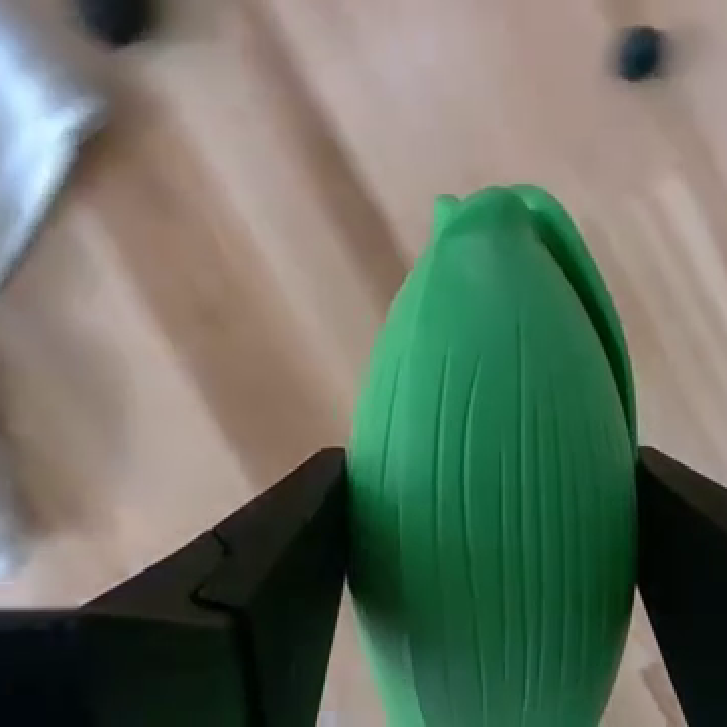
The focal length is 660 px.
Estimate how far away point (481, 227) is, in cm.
9.9
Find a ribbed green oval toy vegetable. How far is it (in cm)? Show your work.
Location: (495, 421)
Endpoints: (350, 457), (633, 457)
Span in pixels = 633 - 350 = 283 px
Actual span: about 4.1 cm
Distance = focal length * actual span / span in pixels = 660 * 4.1 / 283 = 9.6 cm
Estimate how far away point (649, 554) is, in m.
0.09
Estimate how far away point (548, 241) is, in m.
0.10
